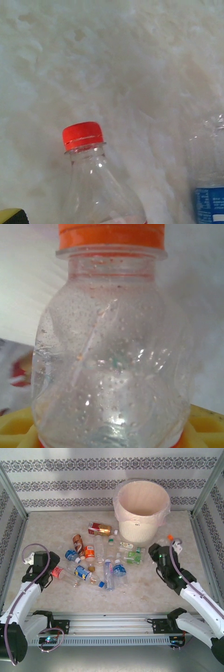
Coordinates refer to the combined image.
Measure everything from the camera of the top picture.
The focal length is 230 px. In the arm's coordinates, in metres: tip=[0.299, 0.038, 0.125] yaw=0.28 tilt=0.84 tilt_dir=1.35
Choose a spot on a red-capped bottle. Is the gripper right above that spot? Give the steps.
Red-capped bottle: at (101, 218)
Where the gripper would land: (88, 212)
Offset right in the picture ≈ 0.007 m
Offset up in the picture ≈ -0.003 m
Picture right, in the arm's axes = (cos(yaw), sin(yaw)) = (cos(0.28), sin(0.28)) = (0.961, 0.276)
Picture up, in the arm's axes = (-sin(yaw), cos(yaw)) = (-0.276, 0.961)
Move = offset right × picture right + offset up × picture up = 0.007 × (0.961, 0.276) + (-0.003) × (-0.276, 0.961) = (0.008, -0.001) m
Target = tip + move = (0.299, 0.038) + (0.008, -0.001) = (0.307, 0.037) m
Distance to move = √(0.008² + (-0.001)²) = 0.008 m
Lined up (within 0.02 m)? 0.008 < 0.02, so yes
